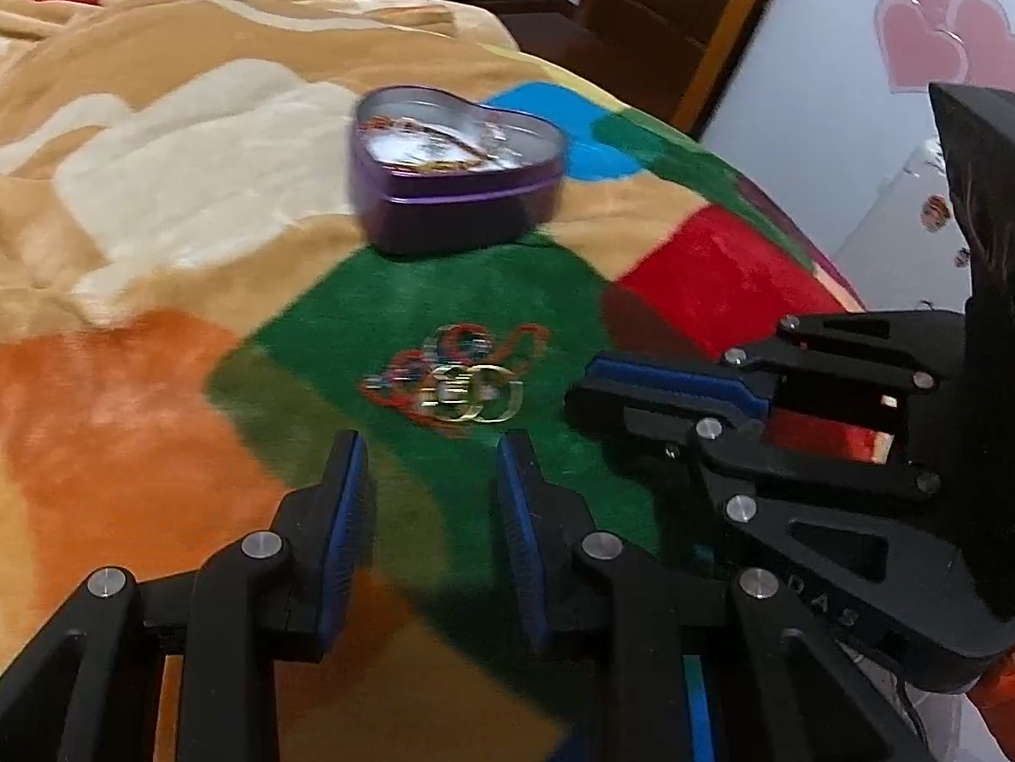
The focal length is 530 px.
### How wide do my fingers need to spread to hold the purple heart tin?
About 88 millimetres, judging by the image.

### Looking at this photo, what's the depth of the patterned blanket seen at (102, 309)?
162 millimetres, roughly.

